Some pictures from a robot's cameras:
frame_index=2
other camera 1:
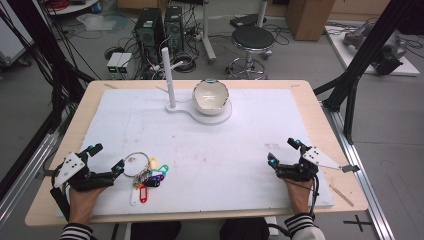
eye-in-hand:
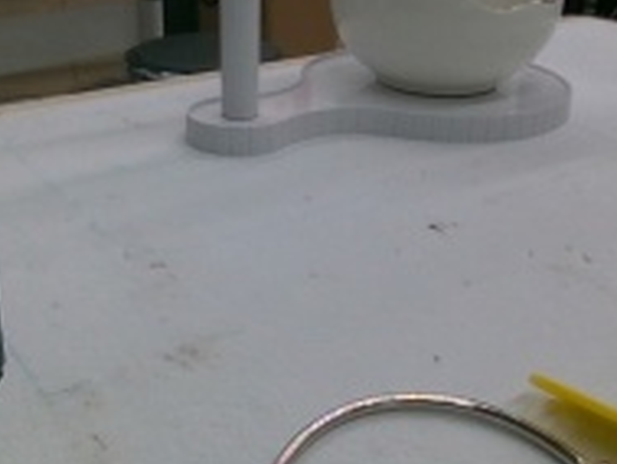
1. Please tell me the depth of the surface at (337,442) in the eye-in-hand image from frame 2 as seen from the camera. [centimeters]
18.6cm
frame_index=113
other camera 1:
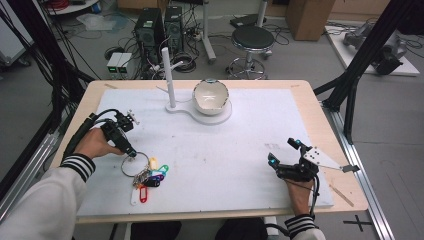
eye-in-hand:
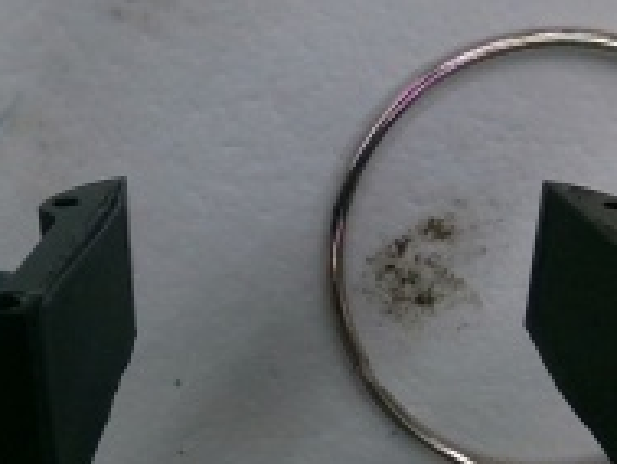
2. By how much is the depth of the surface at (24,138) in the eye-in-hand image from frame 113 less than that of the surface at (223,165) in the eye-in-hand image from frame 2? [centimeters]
22.0cm
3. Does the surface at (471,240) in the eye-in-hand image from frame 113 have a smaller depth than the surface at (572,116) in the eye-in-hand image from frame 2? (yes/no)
Yes
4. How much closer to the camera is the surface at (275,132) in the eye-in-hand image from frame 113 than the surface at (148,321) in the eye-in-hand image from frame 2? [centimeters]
9.7cm
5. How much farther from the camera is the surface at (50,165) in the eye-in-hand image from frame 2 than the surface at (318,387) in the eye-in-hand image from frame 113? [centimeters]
19.9cm
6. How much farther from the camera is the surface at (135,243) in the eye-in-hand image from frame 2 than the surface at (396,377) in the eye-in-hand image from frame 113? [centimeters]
13.3cm
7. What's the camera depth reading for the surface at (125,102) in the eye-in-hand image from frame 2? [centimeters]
43.6cm
